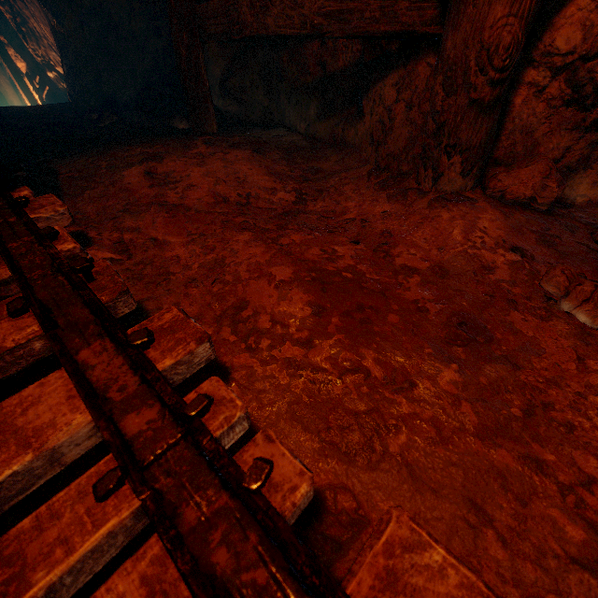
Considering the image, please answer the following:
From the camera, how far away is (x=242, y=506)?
447 millimetres

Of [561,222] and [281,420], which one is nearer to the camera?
[281,420]

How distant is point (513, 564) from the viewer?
2.06 ft

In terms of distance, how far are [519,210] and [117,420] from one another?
1.83m

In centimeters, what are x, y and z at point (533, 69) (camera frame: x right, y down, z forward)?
(109, -107, 139)

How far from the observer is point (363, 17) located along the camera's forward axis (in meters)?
1.70

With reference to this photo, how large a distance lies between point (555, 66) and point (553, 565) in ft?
6.22

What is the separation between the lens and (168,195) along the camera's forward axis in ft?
6.75

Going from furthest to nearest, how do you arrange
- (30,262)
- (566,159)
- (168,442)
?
(566,159)
(30,262)
(168,442)

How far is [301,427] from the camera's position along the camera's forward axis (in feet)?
2.81

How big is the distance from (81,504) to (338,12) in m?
2.49

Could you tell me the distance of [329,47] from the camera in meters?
2.40

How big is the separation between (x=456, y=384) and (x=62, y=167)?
3229 mm

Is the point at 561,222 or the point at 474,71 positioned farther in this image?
the point at 561,222

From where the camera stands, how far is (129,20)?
4137 millimetres

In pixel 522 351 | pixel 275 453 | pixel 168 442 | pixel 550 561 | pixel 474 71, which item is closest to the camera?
pixel 168 442

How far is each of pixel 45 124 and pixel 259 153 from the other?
3.59 meters

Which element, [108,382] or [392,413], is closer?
[108,382]

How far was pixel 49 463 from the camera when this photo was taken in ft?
2.09

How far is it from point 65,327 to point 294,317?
0.70 m

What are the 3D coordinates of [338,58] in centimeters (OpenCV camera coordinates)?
(31, -190, 236)

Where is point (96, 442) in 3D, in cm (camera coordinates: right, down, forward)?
(-48, 34, 70)

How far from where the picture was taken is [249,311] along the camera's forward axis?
4.03 feet
